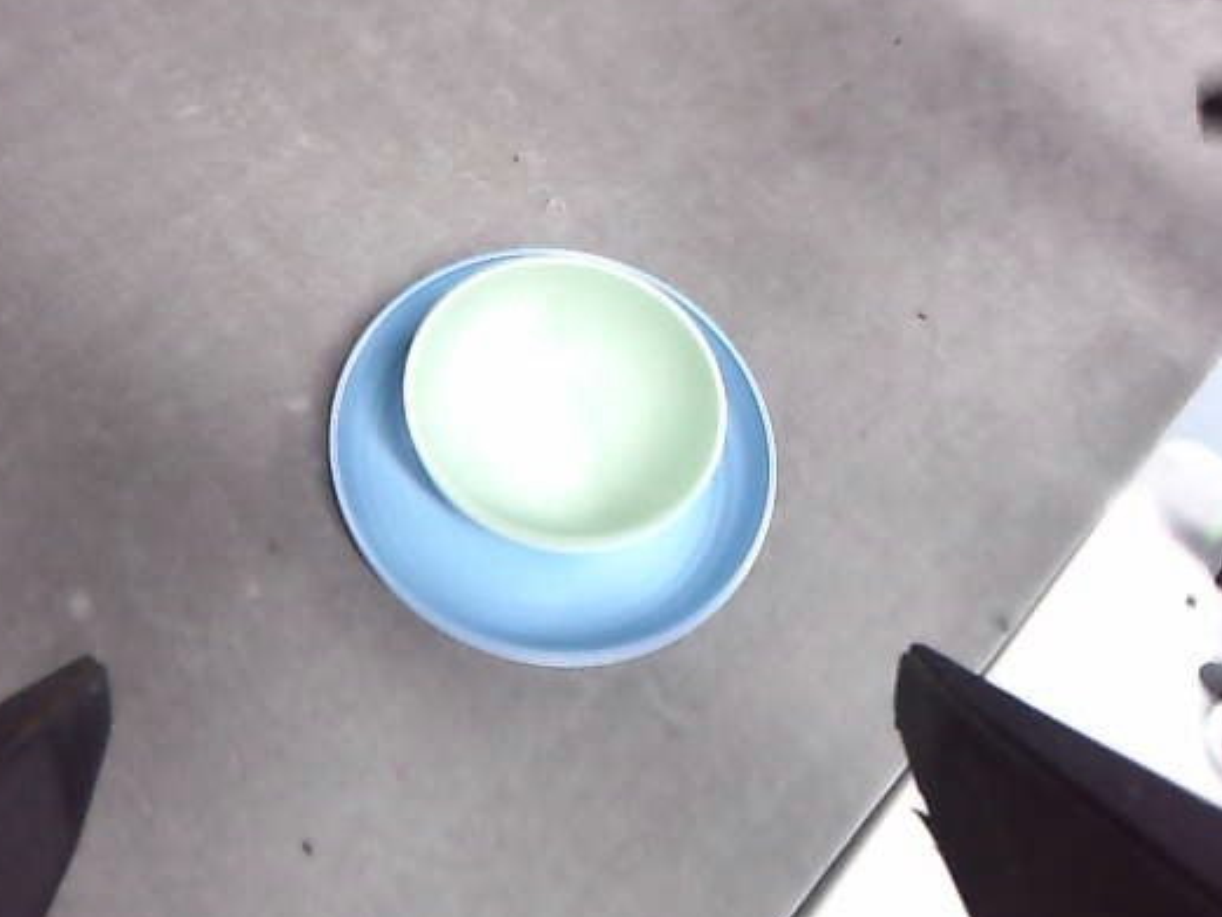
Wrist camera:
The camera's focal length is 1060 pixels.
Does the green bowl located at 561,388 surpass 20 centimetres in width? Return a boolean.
false

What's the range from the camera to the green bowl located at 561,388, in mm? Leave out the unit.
501

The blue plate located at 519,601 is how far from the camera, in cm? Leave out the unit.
46.1

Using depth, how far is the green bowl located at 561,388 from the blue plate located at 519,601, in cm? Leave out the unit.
10.4

